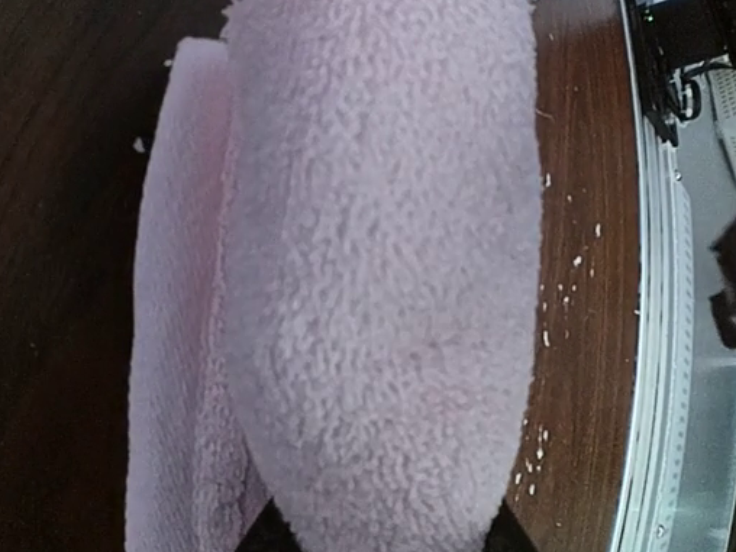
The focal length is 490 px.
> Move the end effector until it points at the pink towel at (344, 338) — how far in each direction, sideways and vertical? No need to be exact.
left: 1 cm and up: 5 cm
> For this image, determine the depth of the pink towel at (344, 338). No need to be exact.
6 cm
